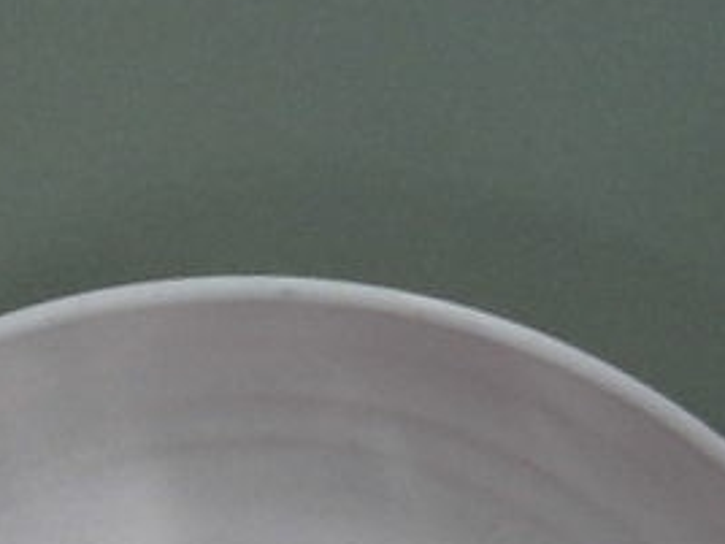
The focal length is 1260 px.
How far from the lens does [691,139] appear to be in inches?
7.86

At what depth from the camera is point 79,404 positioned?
0.553 feet

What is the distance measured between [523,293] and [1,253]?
7.9cm

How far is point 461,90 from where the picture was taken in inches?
7.82

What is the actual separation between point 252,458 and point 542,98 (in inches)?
2.84

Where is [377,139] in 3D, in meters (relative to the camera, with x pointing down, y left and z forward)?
(-0.020, -0.002, 0.196)

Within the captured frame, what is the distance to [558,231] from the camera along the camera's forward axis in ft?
0.642

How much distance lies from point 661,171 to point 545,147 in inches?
0.72

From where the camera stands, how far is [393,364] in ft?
0.557

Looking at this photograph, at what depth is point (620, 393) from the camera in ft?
0.542

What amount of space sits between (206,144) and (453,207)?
39mm

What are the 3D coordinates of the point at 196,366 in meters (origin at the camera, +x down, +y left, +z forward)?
(0.013, 0.023, 0.169)

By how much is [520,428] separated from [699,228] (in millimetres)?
48

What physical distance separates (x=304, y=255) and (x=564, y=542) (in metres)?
0.058

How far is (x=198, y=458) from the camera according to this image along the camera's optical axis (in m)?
0.175

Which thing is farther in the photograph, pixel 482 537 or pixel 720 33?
pixel 720 33

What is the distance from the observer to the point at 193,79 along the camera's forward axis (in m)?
0.196

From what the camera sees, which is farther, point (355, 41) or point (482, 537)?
point (355, 41)

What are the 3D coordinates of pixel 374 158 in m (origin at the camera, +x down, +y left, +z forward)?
(-0.017, -0.002, 0.196)

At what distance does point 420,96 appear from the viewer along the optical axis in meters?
0.198
